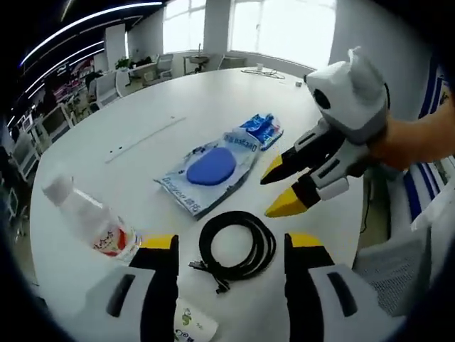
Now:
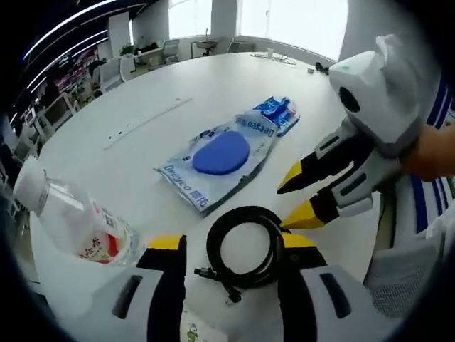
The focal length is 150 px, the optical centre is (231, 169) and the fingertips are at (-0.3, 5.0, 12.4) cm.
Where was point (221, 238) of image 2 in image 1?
[211, 238]
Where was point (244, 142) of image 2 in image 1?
[231, 157]
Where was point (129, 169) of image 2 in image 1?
[131, 180]
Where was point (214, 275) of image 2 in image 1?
[205, 267]
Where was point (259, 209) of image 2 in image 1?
[243, 214]
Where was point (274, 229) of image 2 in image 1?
[256, 230]
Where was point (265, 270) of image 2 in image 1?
[250, 263]
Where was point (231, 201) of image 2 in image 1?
[219, 207]
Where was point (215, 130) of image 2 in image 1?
[205, 146]
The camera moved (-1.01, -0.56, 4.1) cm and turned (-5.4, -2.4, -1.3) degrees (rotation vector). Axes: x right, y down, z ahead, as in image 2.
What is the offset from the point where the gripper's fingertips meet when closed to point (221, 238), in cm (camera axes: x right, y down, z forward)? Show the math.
Match in image 1: (211, 238)
Lens distortion: small
Without the rotation = (211, 238) rotated by (5.4, 2.4, 1.3) degrees = (217, 221)
Parallax in y = 221 - 238 = -17 px
Pixels from centre = 221 - 169 = 52 px
Depth = (focal length * move down - pixels from centre * move ahead) / parallax = (150 * (-0.56) - 52 * 4.1) / (-17) = (-84 - 213.2) / (-17) = -297.2 / (-17) = 17.5 cm
Right of the camera ≈ -1.3 cm
Down from the camera ≈ 8.8 cm
Offset = (right, down, depth) - fingertips = (-1.3, 8.8, 17.5) - (-0.3, 5.0, 12.4) = (-1.0, 3.8, 5.1) cm
Between the fingers? no
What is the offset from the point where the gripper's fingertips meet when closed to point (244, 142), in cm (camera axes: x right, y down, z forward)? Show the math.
Match in image 1: (231, 157)
Lens distortion: small
Without the rotation = (231, 157) rotated by (5.4, 2.4, 1.3) degrees = (238, 143)
Parallax in x = 238 - 244 = -6 px, too small to triangulate
Estimated depth ≈ 26.8 cm
Right of the camera = (x - centre x) * depth / focal length = (244 - 231) * 26.8 / 150 = 2.3 cm
Down from the camera = (y - centre y) * depth / focal length = (142 - 169) * 26.8 / 150 = -4.8 cm
Offset = (right, down, depth) - fingertips = (2.3, -4.8, 26.8) - (-0.3, 5.0, 12.4) = (2.6, -9.8, 14.4) cm
Between the fingers? no
